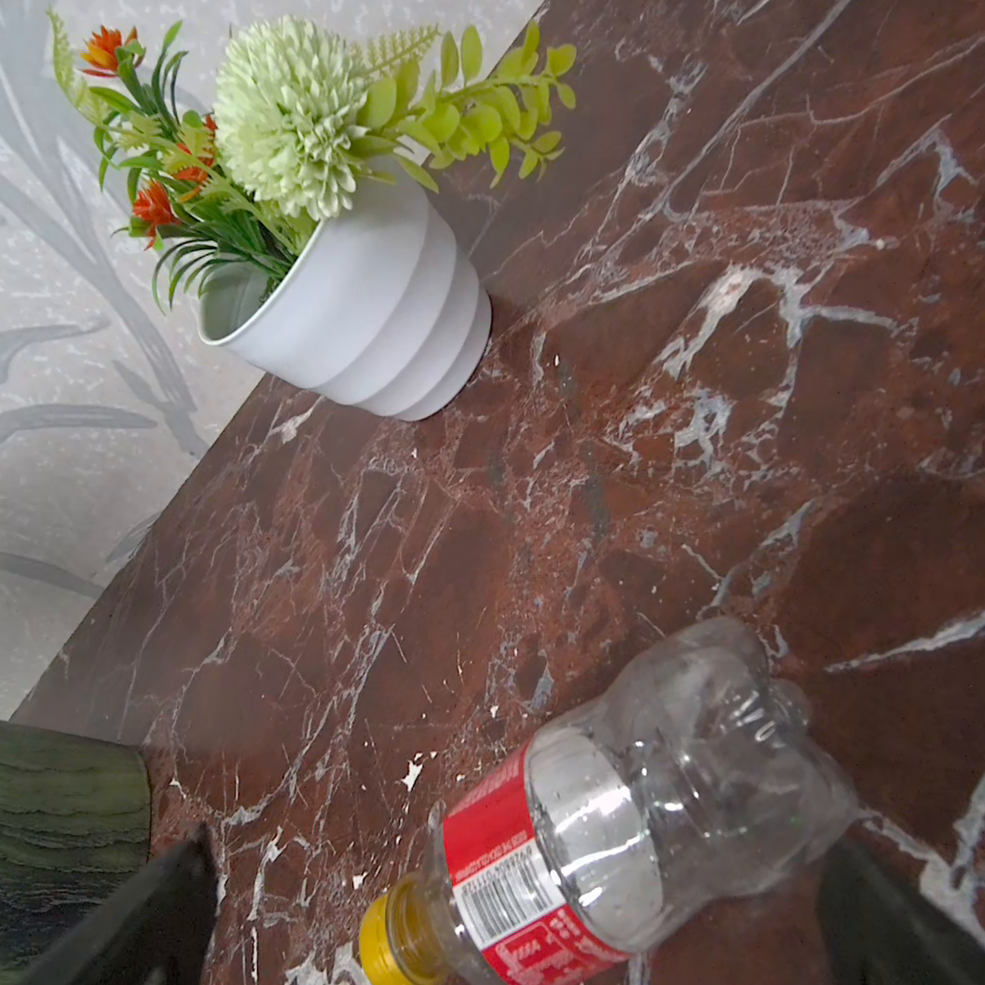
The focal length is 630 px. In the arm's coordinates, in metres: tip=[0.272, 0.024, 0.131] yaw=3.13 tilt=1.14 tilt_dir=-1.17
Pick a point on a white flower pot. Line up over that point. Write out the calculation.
White flower pot: pixel (373, 323)
Where the gripper would land: (720, 879)
Error right in the picture ≈ -0.118 m
Error up in the picture ≈ 0.216 m
Picture right, in the arm's axes = (cos(yaw), sin(yaw)) = (cos(3.13), sin(3.13)) = (-1.000, 0.012)
Picture up, in the arm's axes = (-sin(yaw), cos(yaw)) = (-0.012, -1.000)
Move = error right × picture right + error up × picture up = -0.118 × (-1.000, 0.012) + 0.216 × (-0.012, -1.000) = (0.115, -0.217) m
Target = tip + move = (0.272, 0.024) + (0.115, -0.217) = (0.387, -0.193) m
Length of the move = √(0.115² + (-0.217)²) = 0.246 m
Already lined up (within 0.02 m)? 0.246 ≥ 0.02, so no
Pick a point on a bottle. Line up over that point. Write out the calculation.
Bottle: pixel (671, 797)
Where the gripper would land: (720, 879)
Error right in the picture ≈ -0.005 m
Error up in the picture ≈ 0.016 m
Picture right, in the arm's axes = (cos(yaw), sin(yaw)) = (cos(3.13), sin(3.13)) = (-1.000, 0.012)
Picture up, in the arm's axes = (-sin(yaw), cos(yaw)) = (-0.012, -1.000)
Move = error right × picture right + error up × picture up = -0.005 × (-1.000, 0.012) + 0.016 × (-0.012, -1.000) = (0.005, -0.016) m
Target = tip + move = (0.272, 0.024) + (0.005, -0.016) = (0.277, 0.008) m
Length of the move = √(0.005² + (-0.016)²) = 0.017 m
Already lined up (within 0.02 m)? 0.017 < 0.02, so yes
